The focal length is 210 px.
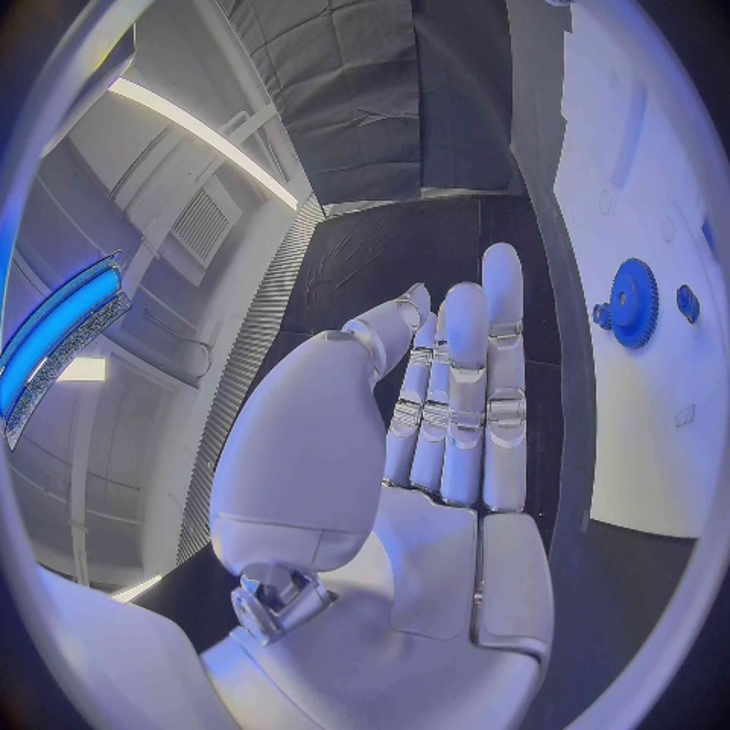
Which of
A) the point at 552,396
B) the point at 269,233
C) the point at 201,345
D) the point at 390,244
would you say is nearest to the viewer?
the point at 552,396

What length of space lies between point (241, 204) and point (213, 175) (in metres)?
0.411

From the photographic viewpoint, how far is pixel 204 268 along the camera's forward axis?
138.6 centimetres

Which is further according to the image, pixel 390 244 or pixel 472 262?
pixel 390 244

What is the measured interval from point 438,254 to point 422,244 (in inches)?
4.29

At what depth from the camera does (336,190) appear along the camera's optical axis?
118.6cm

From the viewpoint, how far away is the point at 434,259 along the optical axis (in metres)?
0.889

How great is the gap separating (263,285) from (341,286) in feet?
2.474

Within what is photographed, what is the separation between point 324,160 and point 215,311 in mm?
1245

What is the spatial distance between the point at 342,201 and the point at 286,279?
1.901 ft

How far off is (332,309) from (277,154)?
2.206 meters

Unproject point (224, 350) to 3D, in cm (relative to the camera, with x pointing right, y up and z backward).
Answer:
(-100.5, 9.1, -123.3)

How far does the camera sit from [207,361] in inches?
48.24

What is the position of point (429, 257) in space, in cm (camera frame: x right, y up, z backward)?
(28.9, 41.4, -90.1)

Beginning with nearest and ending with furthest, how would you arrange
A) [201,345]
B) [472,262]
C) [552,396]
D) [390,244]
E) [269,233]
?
[552,396], [472,262], [390,244], [201,345], [269,233]

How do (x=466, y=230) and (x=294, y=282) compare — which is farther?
(x=294, y=282)

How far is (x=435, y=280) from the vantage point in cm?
85.0

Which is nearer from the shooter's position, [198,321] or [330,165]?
[330,165]

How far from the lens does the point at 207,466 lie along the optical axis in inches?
37.51

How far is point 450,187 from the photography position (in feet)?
3.332

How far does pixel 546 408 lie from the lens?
553 millimetres

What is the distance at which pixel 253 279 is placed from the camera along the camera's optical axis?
1.450 meters

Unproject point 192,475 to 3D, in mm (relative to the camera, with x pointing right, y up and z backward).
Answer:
(-1132, -559, -972)
